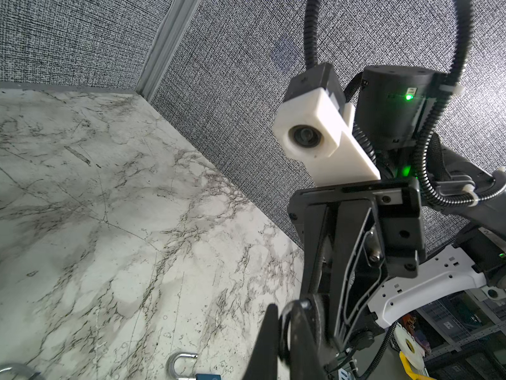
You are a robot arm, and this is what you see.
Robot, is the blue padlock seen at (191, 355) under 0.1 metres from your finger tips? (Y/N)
N
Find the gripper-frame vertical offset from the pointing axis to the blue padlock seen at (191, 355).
down: 0.229 metres
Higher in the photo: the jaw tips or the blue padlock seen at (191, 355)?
the jaw tips
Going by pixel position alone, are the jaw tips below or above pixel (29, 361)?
above
